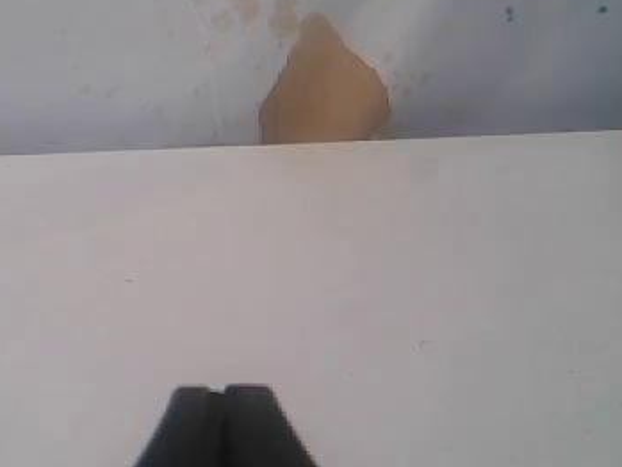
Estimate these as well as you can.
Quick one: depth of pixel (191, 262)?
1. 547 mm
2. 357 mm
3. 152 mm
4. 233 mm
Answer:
1
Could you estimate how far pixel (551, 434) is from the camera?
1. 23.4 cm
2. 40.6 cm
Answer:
2
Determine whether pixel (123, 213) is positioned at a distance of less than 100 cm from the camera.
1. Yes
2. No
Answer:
1
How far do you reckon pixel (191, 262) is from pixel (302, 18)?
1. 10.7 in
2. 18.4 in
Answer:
1
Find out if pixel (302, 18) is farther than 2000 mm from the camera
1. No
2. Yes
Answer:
1
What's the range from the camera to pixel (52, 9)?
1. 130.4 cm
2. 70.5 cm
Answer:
2
